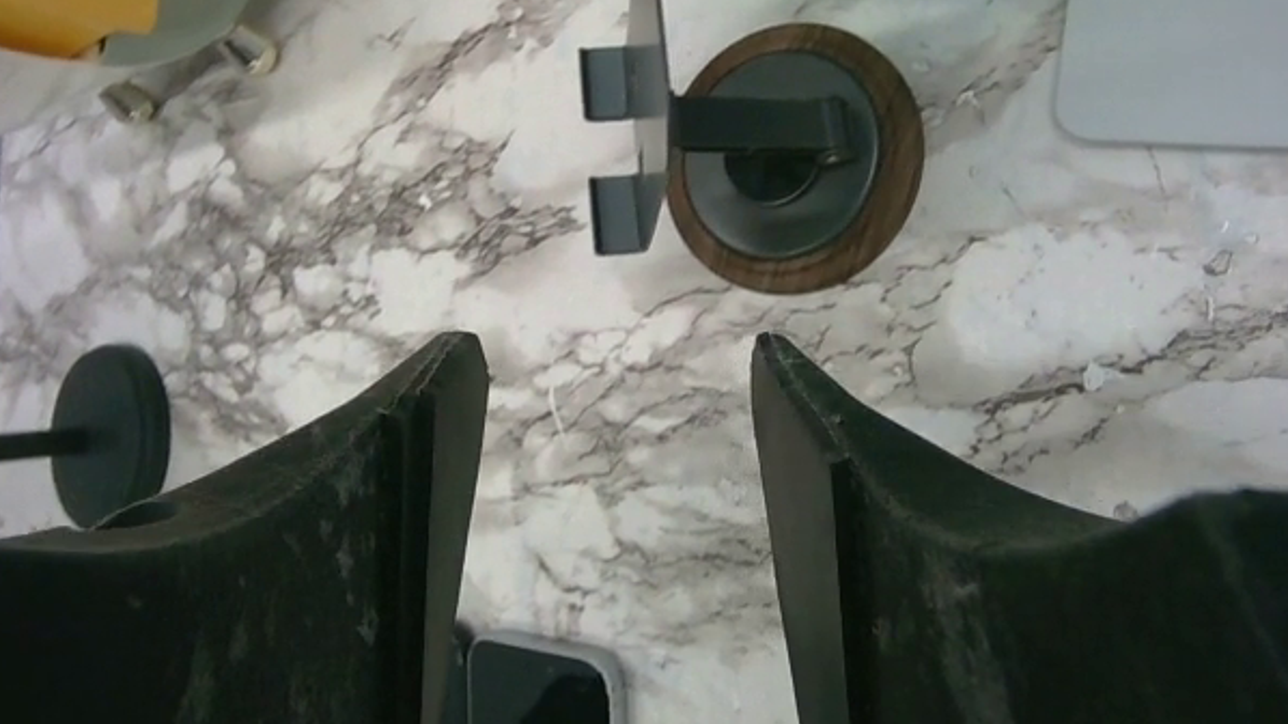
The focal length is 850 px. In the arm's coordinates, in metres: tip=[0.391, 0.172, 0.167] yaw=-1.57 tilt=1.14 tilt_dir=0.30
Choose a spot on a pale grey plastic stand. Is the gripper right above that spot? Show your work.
Pale grey plastic stand: pixel (1196, 20)
Going straight down, the gripper lands at: (878, 376)
Gap right in the image ≈ 0.098 m
Gap up in the image ≈ 0.092 m
Image right, in the arm's axes = (cos(yaw), sin(yaw)) = (cos(-1.57), sin(-1.57)) = (0.001, -1.000)
Image up, in the arm's axes = (-sin(yaw), cos(yaw)) = (1.000, 0.001)
Move = gap right · image right + gap up · image up = 0.098 · (0.001, -1.000) + 0.092 · (1.000, 0.001) = (0.092, -0.098) m
Goal = tip + move = (0.391, 0.172) + (0.092, -0.098) = (0.483, 0.074) m
Distance to move = √(0.092² + (-0.098)²) = 0.134 m
Lined up (within 0.02 m)? 0.134 ≥ 0.02, so no
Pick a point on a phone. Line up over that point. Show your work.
Phone: pixel (546, 699)
Going straight down, the gripper lands at: (878, 376)
Gap right in the image ≈ -0.132 m
Gap up in the image ≈ -0.117 m
Image right, in the arm's axes = (cos(yaw), sin(yaw)) = (cos(-1.57), sin(-1.57)) = (0.001, -1.000)
Image up, in the arm's axes = (-sin(yaw), cos(yaw)) = (1.000, 0.001)
Move = gap right · image right + gap up · image up = -0.132 · (0.001, -1.000) + (-0.117) · (1.000, 0.001) = (-0.117, 0.132) m
Goal = tip + move = (0.391, 0.172) + (-0.117, 0.132) = (0.274, 0.304) m
Distance to move = √((-0.117)² + 0.132²) = 0.176 m
Lined up to begin with (within 0.02 m)? 0.176 ≥ 0.02, so no
